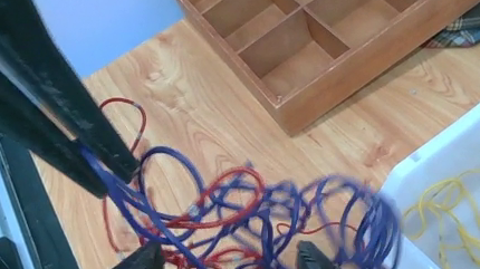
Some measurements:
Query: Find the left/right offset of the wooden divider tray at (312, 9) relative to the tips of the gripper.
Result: 6.7 centimetres to the right
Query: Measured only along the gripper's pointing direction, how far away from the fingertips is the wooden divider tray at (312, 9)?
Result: 37.2 centimetres
